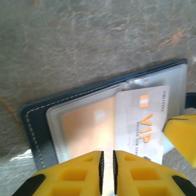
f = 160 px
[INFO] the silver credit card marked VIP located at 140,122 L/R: Right
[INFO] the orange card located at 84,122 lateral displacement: 17 mm to the left
